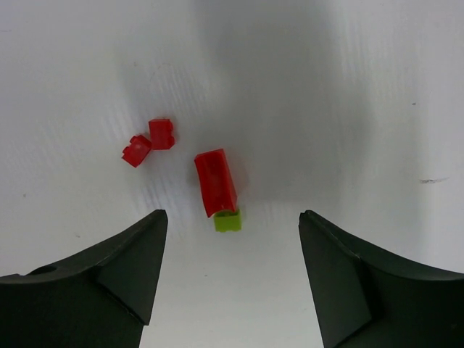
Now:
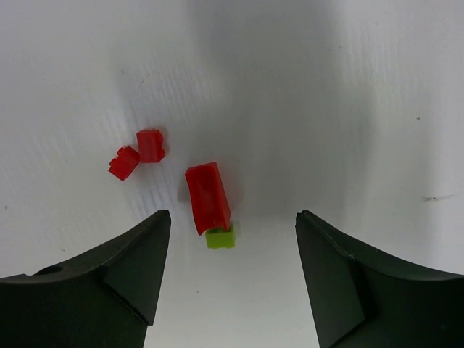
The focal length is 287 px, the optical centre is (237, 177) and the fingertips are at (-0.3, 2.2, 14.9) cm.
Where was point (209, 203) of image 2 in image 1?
[217, 188]
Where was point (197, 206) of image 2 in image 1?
[206, 190]
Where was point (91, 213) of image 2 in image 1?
[105, 199]
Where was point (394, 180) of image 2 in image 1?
[391, 163]
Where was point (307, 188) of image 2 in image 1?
[308, 173]
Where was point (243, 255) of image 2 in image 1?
[250, 238]
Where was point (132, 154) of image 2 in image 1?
[144, 142]
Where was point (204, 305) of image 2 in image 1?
[210, 288]
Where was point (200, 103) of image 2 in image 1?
[208, 94]
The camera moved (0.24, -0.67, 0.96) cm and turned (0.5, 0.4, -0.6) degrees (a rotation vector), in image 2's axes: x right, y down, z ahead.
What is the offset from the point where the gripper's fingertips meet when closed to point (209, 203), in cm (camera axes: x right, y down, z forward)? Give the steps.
Match in image 1: (217, 188)
Lens distortion: small
Without the rotation = (217, 188) rotated by (-0.5, -0.4, 0.6) degrees = (215, 190)
Shift in y = 190 − 203 = -13 px
Pixels from centre = 190 − 177 = 13 px
Depth = (focal length × move down − pixels from centre × move ahead) / shift = (287 × (-0.67) − 13 × 0.96) / (-13) = (-192.29 − 12.48) / (-13) = -204.77 / (-13) = 15.8 cm
Right of the camera = (x − centre x) × depth / focal length = (209 − 237) × 15.8 / 287 = -1.5 cm
Down from the camera = (y − centre y) × depth / focal length = (203 − 177) × 15.8 / 287 = 1.4 cm
From the fingertips = (right, down, depth) − fingertips = (-1.5, 1.4, 15.8) − (-0.3, 2.2, 14.9) = (-1.2, -0.8, 0.9) cm
Between the fingers? maybe
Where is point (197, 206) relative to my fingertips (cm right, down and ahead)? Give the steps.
Match in image 1: (206, 190)
Lens distortion: small
Without the rotation = (206, 190) rotated by (-0.5, -0.4, 0.6) degrees = (204, 192)
Shift in y = 192 − 206 = -14 px
Pixels from centre = 192 − 177 = 15 px
Depth = (focal length × move down − pixels from centre × move ahead) / shift = (287 × (-0.67) − 15 × 0.96) / (-14) = (-192.29 − 14.4) / (-14) = -206.69 / (-14) = 14.8 cm
Right of the camera = (x − centre x) × depth / focal length = (197 − 237) × 14.8 / 287 = -2.1 cm
Down from the camera = (y − centre y) × depth / focal length = (206 − 177) × 14.8 / 287 = 1.5 cm
From the fingertips = (right, down, depth) − fingertips = (-2.1, 1.5, 14.8) − (-0.3, 2.2, 14.9) = (-1.8, -0.7, -0.1) cm
Between the fingers? yes
